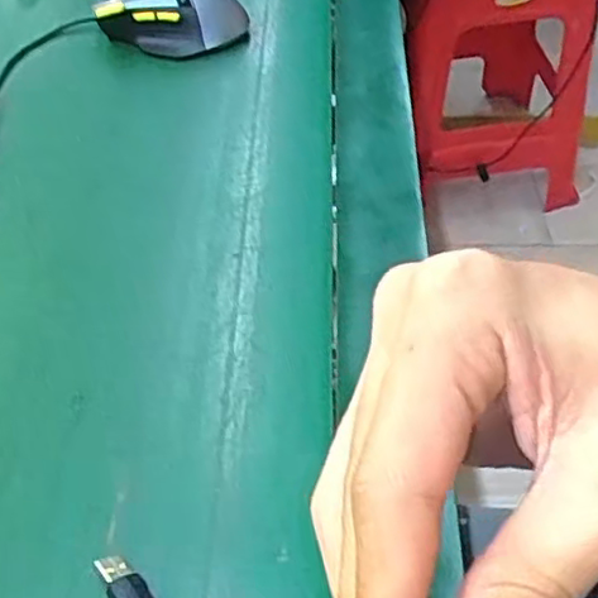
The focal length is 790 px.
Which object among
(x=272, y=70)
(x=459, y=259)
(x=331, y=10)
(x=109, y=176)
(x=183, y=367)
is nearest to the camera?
(x=459, y=259)

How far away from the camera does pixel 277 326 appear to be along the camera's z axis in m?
0.419

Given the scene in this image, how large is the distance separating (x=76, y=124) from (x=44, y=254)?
0.437 feet

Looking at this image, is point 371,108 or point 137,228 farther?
point 371,108

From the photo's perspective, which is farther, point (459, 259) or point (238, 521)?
point (238, 521)

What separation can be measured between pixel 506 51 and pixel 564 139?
0.295 meters

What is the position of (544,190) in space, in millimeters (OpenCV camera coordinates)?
(450, -200, 1475)

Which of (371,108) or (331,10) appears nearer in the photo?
(371,108)

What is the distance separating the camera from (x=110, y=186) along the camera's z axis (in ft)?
1.604

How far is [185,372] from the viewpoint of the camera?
394mm

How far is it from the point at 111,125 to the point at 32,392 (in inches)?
8.80

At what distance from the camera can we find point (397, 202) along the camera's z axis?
0.467m

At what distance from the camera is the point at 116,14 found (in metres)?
0.577

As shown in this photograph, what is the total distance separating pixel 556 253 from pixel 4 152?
45.06 inches

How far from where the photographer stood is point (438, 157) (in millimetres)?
1372

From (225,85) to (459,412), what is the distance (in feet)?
1.459

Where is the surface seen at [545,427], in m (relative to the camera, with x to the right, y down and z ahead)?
(0.051, 0.027, 0.166)

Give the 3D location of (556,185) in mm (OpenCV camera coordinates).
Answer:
(475, -210, 1481)

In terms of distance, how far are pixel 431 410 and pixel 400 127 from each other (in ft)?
1.269

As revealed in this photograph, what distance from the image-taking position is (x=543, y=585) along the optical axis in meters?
0.153

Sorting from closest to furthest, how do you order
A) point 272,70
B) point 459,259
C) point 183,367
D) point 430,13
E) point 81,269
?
point 459,259, point 183,367, point 81,269, point 272,70, point 430,13

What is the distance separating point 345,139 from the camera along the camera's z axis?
509 mm

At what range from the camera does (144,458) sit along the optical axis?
0.361m
